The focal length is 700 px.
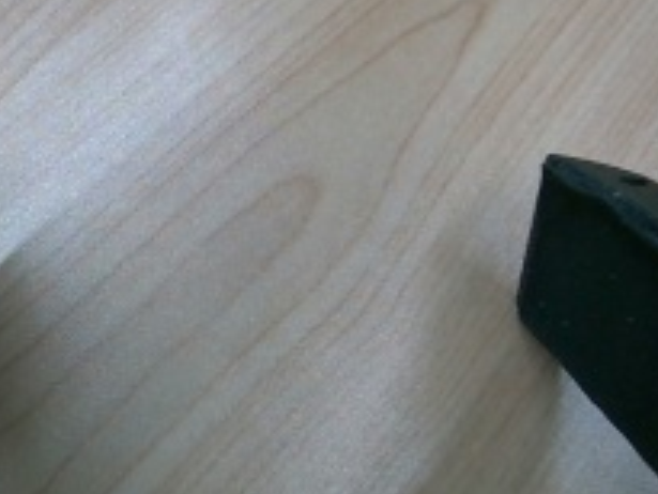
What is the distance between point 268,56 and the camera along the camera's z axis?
4.64 inches

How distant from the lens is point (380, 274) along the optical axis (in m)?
0.107

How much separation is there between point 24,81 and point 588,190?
0.085 metres

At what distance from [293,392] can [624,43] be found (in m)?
0.086

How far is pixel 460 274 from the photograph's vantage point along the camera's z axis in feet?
0.358

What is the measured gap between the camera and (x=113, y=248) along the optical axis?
101mm

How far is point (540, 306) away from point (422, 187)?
0.025 metres

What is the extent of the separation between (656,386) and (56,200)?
0.266ft

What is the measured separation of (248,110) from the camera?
0.113 m

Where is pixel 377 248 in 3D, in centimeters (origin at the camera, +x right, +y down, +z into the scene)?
(0.7, 0.0, 10.8)

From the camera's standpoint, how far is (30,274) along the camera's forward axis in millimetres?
97

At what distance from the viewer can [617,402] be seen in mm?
85

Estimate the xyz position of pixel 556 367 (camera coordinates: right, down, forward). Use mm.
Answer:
(31, 17, 107)

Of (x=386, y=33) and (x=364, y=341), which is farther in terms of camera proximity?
(x=386, y=33)

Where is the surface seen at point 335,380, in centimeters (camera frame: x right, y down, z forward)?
(0.0, 1.8, 10.0)

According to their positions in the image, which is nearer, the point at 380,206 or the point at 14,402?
the point at 14,402

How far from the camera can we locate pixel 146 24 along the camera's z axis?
0.381 feet

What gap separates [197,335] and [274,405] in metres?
0.014

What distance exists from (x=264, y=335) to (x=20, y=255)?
0.124ft

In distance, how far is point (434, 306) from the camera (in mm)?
107
